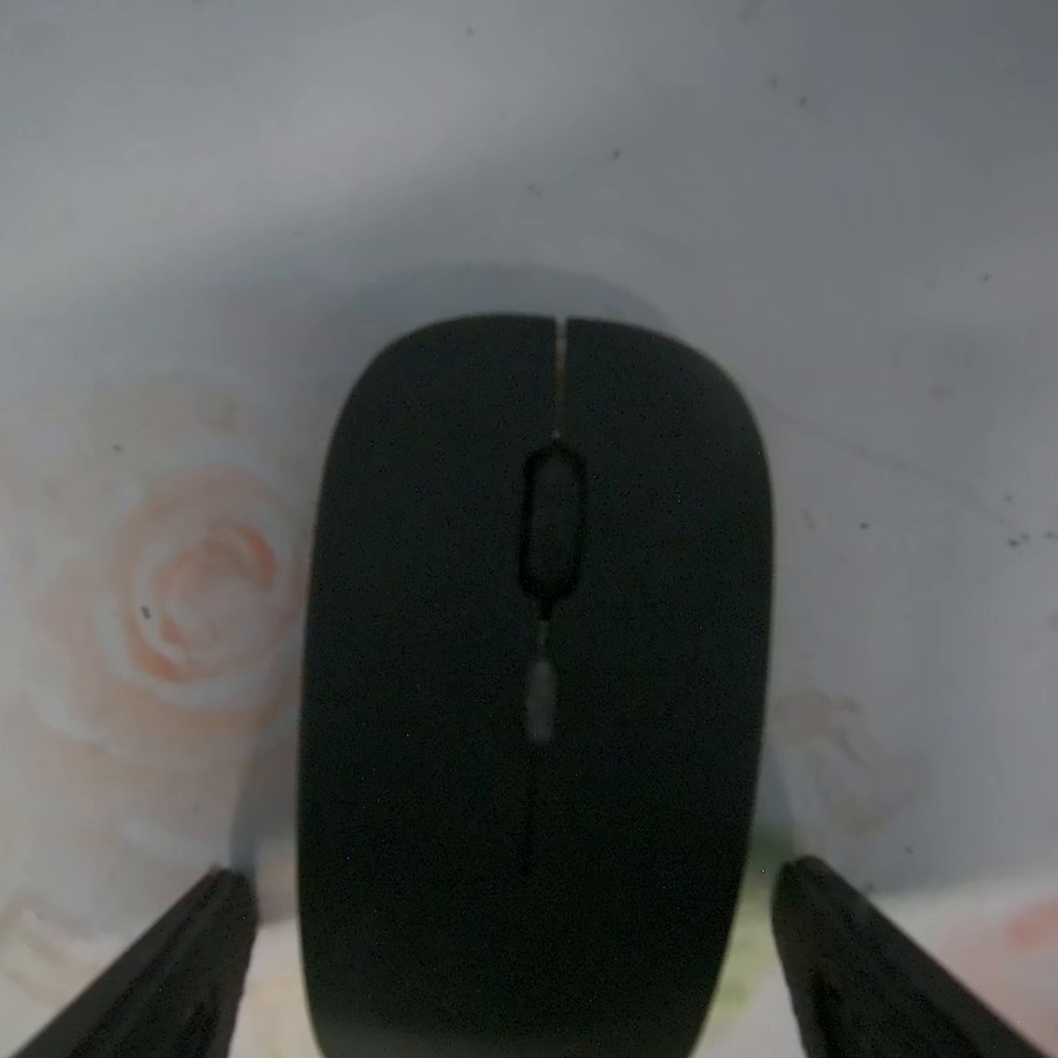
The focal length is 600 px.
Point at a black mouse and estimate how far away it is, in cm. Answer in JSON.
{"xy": [539, 604], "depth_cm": 7.7}
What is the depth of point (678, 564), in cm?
7.8
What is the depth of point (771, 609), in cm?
8.0
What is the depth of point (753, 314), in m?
0.09
